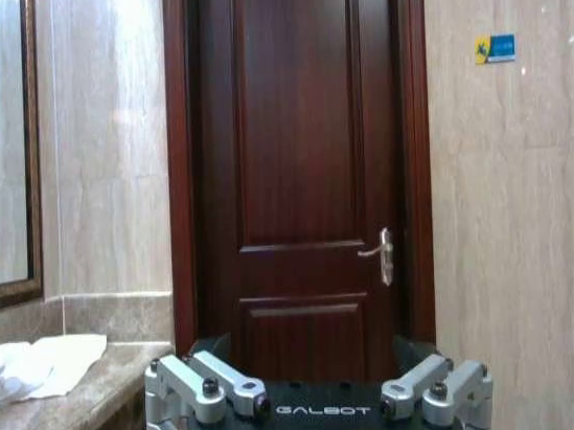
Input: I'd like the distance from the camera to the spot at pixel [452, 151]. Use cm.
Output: 104.8 cm
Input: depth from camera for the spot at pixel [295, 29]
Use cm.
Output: 119.6 cm
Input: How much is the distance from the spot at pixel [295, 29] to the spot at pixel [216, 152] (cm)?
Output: 41.9 cm
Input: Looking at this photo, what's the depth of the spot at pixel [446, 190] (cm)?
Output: 104.6 cm
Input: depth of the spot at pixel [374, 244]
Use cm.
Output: 115.5 cm
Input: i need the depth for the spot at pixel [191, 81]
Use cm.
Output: 112.9 cm
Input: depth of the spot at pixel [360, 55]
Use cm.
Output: 117.4 cm
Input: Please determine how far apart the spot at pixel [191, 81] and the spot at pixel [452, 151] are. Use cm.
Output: 84.7 cm
